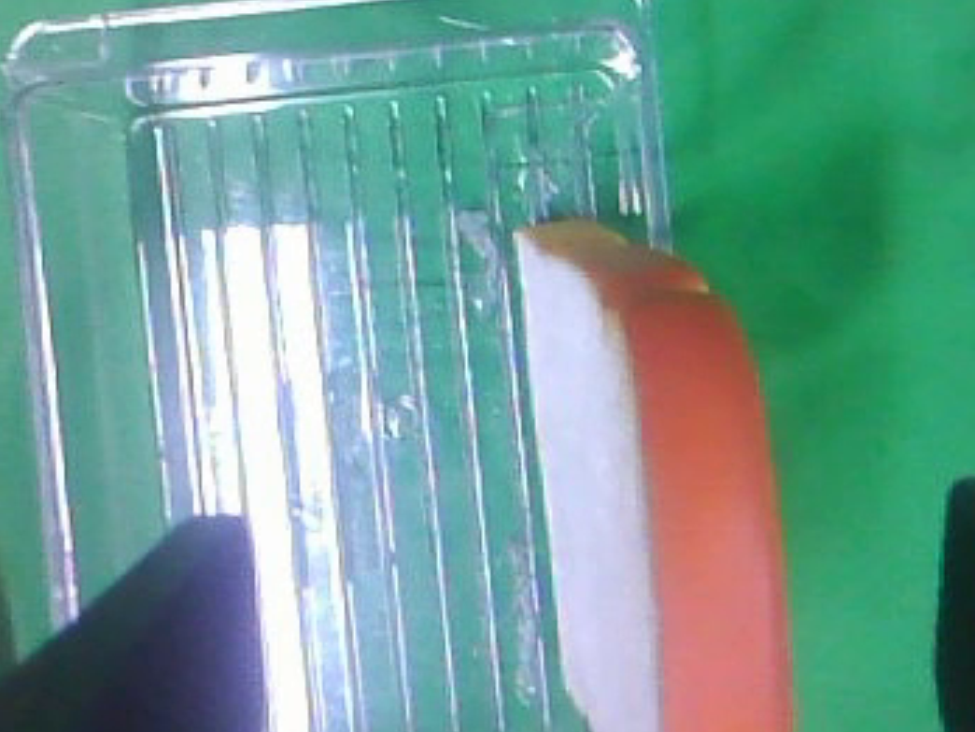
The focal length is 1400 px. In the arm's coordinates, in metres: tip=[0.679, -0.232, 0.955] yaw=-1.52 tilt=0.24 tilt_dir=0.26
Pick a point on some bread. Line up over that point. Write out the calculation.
Bread: pixel (645, 394)
Where the gripper would land: (594, 348)
Offset right in the image: about 0.008 m
Offset up in the image: about -0.003 m
Image right, in the arm's axes = (cos(yaw), sin(yaw)) = (cos(-1.52), sin(-1.52)) = (0.051, -0.999)
Image up, in the arm's axes = (-sin(yaw), cos(yaw)) = (0.999, 0.051)
Move = offset right * image right + offset up * image up = 0.008 * (0.051, -0.999) + (-0.003) * (0.999, 0.051) = (-0.003, -0.008) m
New position = tip + move = (0.679, -0.232) + (-0.003, -0.008) = (0.676, -0.240) m
Length of the move = sqrt((-0.003)^2 + (-0.008)^2) = 0.009 m
Lined up before the move (within 0.02 m)? 0.009 < 0.02, so yes
